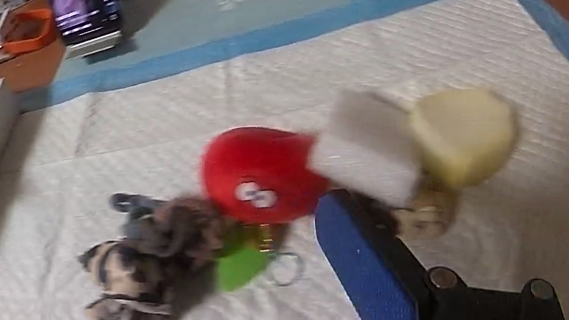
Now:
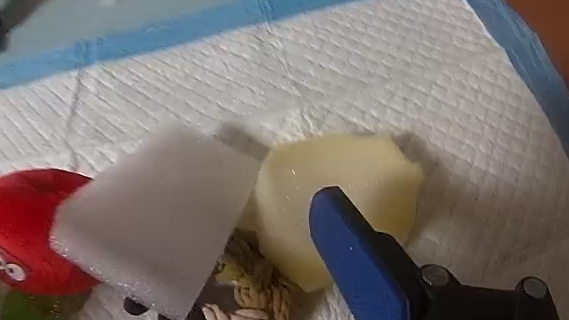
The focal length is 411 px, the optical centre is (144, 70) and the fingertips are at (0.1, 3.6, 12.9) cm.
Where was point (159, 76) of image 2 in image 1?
[299, 63]
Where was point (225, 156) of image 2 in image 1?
[386, 108]
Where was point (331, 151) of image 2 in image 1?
[454, 99]
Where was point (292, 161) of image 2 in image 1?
[432, 108]
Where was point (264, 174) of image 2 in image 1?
[419, 116]
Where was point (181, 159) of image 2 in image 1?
[367, 108]
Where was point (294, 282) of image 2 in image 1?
[449, 188]
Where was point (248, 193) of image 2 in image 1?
[410, 130]
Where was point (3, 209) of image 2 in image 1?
[251, 153]
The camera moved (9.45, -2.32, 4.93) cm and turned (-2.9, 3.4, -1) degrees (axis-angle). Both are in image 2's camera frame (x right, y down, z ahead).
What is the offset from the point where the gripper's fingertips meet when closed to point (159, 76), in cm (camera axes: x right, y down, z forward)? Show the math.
Match in image 1: (299, 63)
Lens distortion: too large to triangulate
Estimated depth ≈ 26.4 cm
Right of the camera = (x - centre x) · depth / focal length = (159 - 144) · 26.4 / 411 = 1.0 cm
Down from the camera = (y - centre y) · depth / focal length = (76 - 70) · 26.4 / 411 = 0.4 cm
From the fingertips = (right, down, depth) - fingertips = (1.0, 0.4, 26.4) - (0.1, 3.6, 12.9) = (0.9, -3.2, 13.5) cm
Is that point where the fingertips would close? no
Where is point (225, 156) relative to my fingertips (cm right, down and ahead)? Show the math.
Match in image 1: (386, 108)
Lens distortion: too large to triangulate
Estimated depth ≈ 17.0 cm
Right of the camera ≈ 3.4 cm
Down from the camera ≈ 3.7 cm
From the fingertips = (right, down, depth) - fingertips = (3.4, 3.7, 17.0) - (0.1, 3.6, 12.9) = (3.3, 0.1, 4.1) cm
Is that point where the fingertips would close? no
